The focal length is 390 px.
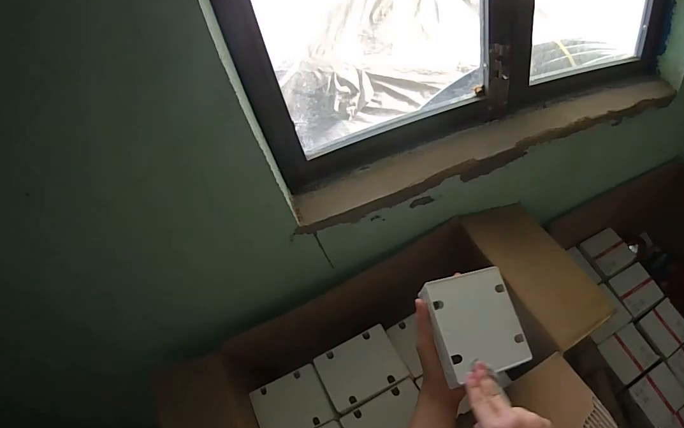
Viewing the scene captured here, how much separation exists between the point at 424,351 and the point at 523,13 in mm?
521

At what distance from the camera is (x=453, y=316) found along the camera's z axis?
0.449 metres

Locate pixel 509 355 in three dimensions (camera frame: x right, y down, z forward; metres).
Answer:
(0.196, 0.172, 0.420)

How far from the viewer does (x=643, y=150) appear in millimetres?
713

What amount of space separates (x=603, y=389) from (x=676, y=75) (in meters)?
0.709

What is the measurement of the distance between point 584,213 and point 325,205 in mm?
615

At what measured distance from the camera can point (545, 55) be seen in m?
1.075

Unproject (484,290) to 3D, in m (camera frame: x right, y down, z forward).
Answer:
(0.177, 0.098, 0.467)

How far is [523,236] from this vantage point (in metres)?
0.630

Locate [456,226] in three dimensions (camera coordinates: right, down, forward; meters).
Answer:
(0.196, 0.021, 0.658)

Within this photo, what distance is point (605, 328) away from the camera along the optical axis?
27.50 inches

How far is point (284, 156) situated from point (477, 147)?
296 mm

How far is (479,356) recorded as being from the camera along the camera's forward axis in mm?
421

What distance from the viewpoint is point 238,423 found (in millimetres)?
556

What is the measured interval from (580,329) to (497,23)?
482mm

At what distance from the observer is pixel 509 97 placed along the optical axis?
0.620 metres

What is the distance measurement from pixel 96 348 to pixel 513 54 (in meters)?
0.935

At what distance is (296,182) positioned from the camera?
0.621 m
